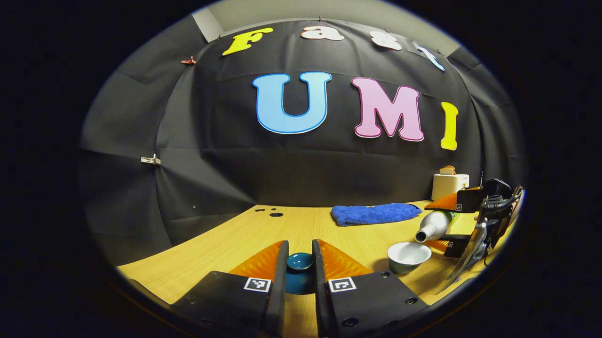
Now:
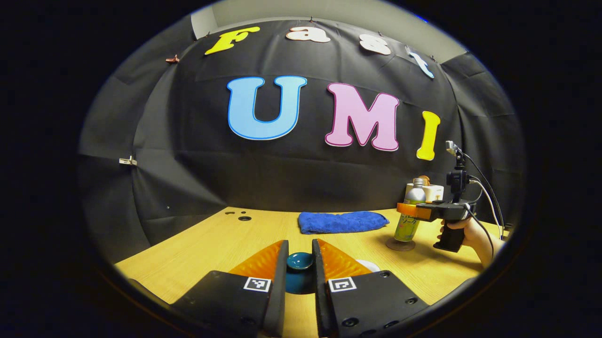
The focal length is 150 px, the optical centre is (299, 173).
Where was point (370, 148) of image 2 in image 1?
[398, 138]
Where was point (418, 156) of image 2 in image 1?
[443, 146]
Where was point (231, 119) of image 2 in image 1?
[260, 115]
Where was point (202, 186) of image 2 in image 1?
[231, 183]
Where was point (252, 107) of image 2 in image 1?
[281, 102]
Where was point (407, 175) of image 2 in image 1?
[434, 165]
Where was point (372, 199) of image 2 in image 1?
[402, 190]
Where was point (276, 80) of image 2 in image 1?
[302, 77]
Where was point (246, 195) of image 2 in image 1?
[277, 192]
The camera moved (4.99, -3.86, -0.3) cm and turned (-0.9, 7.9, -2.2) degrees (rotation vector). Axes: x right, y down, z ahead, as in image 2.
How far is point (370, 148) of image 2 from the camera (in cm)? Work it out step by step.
Same point in image 1: (398, 138)
Lens distortion: too large to triangulate
Estimated depth ~ 60.7 cm
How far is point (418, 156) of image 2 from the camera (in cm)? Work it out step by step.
Same point in image 1: (443, 146)
Lens distortion: too large to triangulate
Estimated depth ~ 60.9 cm
